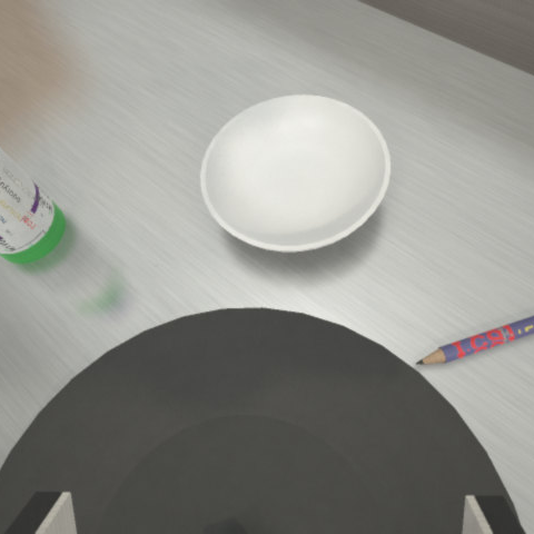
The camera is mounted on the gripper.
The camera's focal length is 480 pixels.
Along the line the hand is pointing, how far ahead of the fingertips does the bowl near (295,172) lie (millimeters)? 216
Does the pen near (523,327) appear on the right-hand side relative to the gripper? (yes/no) Yes.
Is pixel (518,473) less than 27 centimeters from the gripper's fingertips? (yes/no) Yes.
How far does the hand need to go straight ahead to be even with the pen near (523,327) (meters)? 0.13
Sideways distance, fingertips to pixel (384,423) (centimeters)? right 5
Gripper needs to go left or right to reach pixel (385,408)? right
